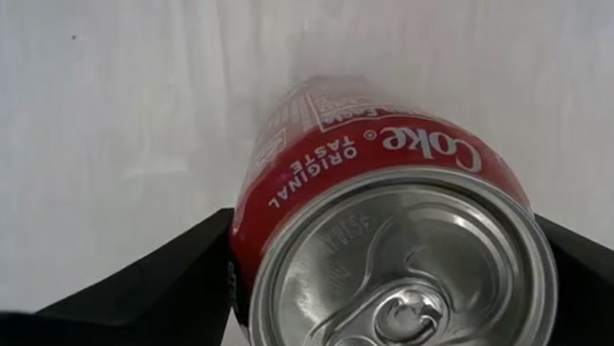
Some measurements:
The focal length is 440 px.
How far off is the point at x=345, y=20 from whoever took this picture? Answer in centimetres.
18cm.
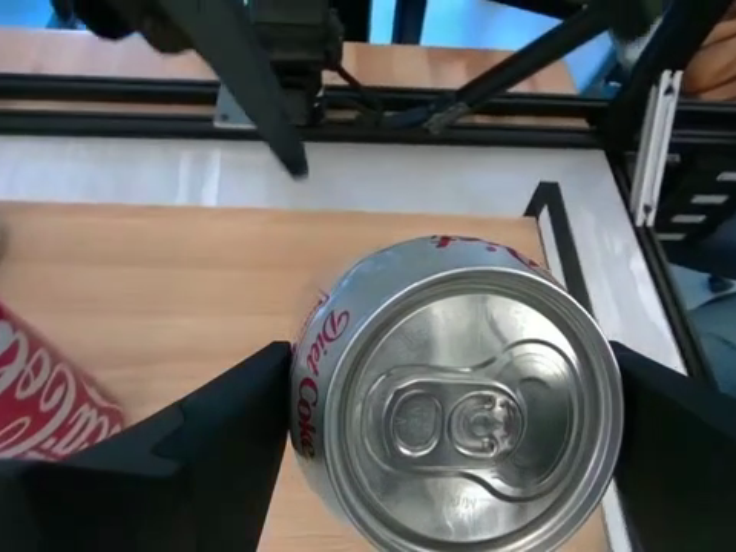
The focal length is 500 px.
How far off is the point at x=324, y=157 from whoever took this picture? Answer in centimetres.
54cm.
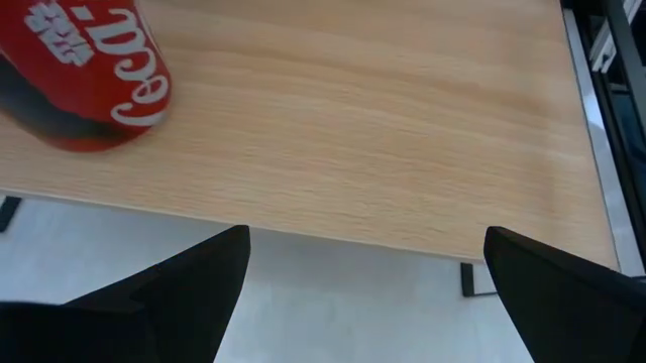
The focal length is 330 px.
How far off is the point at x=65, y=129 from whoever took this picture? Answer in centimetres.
12cm.
